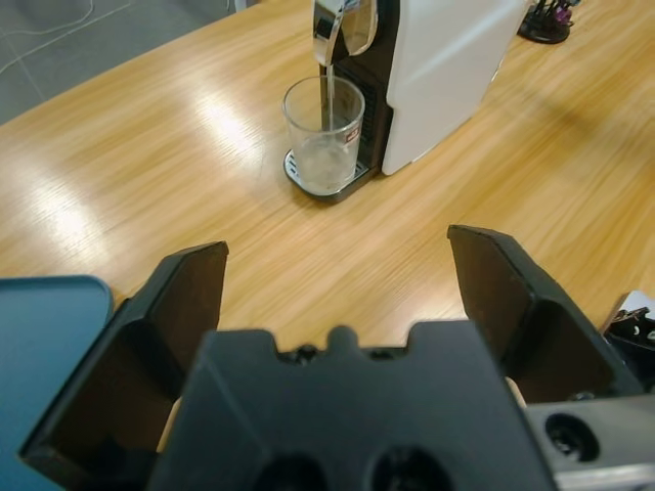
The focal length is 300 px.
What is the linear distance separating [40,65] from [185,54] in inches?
74.85

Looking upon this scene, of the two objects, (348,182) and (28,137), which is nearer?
(348,182)

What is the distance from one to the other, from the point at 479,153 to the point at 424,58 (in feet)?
0.614

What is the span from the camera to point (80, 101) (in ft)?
1.363

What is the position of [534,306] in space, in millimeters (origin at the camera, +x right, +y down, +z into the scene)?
(50, 10, 76)

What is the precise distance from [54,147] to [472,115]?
1.791ft

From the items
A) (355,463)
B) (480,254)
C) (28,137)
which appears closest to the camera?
(355,463)

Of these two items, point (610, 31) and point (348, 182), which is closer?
point (348, 182)

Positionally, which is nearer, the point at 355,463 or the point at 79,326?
the point at 355,463

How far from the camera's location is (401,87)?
0.254m

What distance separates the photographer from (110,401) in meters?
0.066

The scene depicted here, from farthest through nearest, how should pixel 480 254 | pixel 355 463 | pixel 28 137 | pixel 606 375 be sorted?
pixel 28 137 → pixel 480 254 → pixel 606 375 → pixel 355 463

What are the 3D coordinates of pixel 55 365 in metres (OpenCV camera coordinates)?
(-0.254, 0.092, 0.272)

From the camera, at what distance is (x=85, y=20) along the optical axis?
1737 millimetres

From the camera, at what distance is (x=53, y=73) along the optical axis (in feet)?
5.029

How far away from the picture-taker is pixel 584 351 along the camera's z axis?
6.6 centimetres

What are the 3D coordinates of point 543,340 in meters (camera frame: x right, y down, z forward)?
(0.054, 0.019, 0.078)

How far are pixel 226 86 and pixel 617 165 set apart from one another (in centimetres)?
54.1

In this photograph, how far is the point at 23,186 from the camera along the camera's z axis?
1.161 feet

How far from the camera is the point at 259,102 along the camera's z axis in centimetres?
42.2

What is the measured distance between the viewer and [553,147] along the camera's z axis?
399mm

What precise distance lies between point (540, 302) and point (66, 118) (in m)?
0.568

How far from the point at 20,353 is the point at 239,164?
290mm
